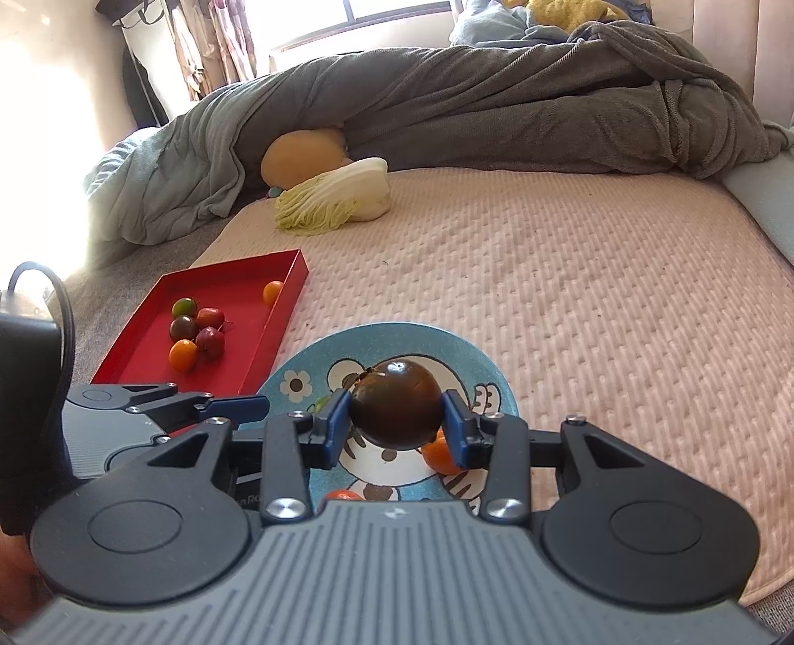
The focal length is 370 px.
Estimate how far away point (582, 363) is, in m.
0.263
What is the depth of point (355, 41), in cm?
187.4
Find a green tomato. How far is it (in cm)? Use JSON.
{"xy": [186, 305], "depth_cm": 41.9}
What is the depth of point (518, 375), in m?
0.270
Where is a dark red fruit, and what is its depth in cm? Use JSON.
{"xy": [211, 341], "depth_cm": 35.4}
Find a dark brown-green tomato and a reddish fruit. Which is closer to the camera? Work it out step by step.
Dark brown-green tomato: pixel (395, 404), depth ≈ 12.6 cm
Reddish fruit: pixel (208, 316), depth ≈ 38.7 cm
Comparison: 12.6 < 38.7
Closer to the camera: dark brown-green tomato
